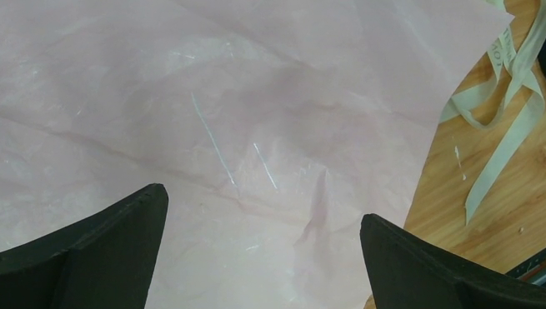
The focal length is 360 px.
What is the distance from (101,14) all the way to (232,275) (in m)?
0.252

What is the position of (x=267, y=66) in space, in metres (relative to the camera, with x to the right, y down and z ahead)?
(-0.005, -0.081, 0.335)

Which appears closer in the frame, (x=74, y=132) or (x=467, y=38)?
(x=74, y=132)

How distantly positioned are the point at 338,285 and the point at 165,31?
28.9 centimetres

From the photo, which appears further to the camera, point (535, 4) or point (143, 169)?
point (535, 4)

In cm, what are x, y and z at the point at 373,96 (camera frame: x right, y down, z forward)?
(9.9, -5.8, 36.5)

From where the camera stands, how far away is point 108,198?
0.973 feet

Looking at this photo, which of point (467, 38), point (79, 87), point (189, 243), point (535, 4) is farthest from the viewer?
point (535, 4)

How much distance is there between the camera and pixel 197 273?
325mm

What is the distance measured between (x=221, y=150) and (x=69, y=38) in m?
0.150

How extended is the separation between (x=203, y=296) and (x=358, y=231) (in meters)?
0.160

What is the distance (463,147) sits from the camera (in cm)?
42.2

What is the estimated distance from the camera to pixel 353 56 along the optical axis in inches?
14.14

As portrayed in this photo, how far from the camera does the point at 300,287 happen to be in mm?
359

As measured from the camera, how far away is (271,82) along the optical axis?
1.103 feet

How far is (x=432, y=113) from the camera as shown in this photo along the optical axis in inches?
14.83

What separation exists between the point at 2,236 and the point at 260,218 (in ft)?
0.701

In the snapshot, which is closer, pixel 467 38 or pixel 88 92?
pixel 88 92

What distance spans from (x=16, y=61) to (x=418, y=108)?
361 millimetres

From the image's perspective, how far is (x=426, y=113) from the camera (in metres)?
0.375

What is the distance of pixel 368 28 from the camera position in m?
0.360

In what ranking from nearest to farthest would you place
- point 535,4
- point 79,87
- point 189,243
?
point 79,87, point 189,243, point 535,4

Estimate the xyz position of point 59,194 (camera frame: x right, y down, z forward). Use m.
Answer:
(-0.174, 0.033, 0.284)
